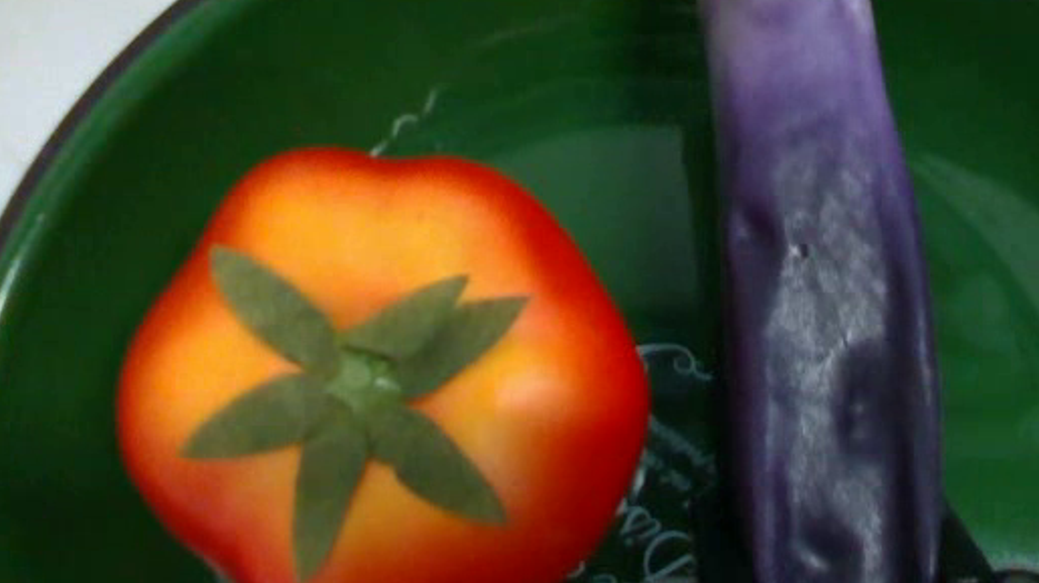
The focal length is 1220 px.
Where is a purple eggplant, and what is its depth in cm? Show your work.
Location: (828, 360)
Opposite edges: (725, 348), (931, 334)
Size in the image = √((931 - 725)² + (348 - 334)²) = 206 px
True size ≈ 2.8 cm
Distance from the camera = focal length · true size / size in the image = 1220 · 2.8 / 206 = 16.6 cm
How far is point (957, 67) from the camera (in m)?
0.20
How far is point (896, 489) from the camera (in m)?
0.16
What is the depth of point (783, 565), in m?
0.16
